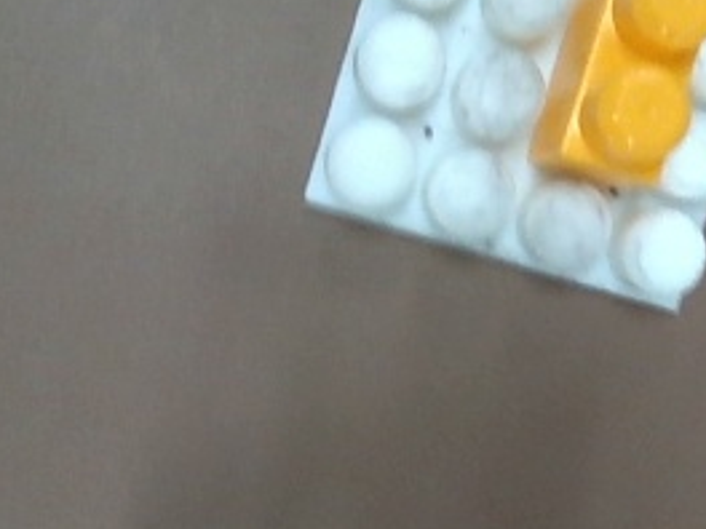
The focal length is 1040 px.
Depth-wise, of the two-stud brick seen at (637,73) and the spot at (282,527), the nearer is the two-stud brick seen at (637,73).
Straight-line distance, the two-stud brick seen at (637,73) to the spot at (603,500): 14.7 centimetres.
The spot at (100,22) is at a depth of 32.4 centimetres.
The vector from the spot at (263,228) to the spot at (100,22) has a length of 8.0 centimetres.
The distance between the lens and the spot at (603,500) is 34.6 centimetres.
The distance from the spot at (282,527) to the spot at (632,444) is 12.1 centimetres.
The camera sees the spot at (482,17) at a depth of 32.3 centimetres.
